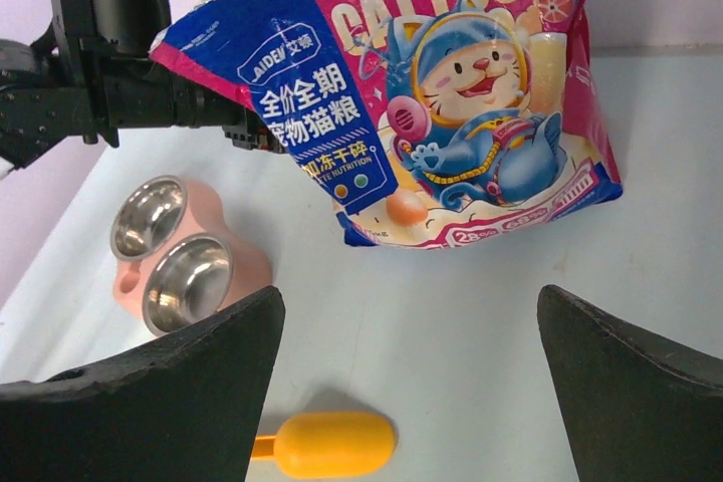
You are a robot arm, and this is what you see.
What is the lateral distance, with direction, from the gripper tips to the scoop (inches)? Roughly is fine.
left 3

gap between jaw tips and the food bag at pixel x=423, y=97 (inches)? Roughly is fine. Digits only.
7

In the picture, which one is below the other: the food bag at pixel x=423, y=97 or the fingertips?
the fingertips

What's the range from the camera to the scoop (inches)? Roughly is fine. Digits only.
16

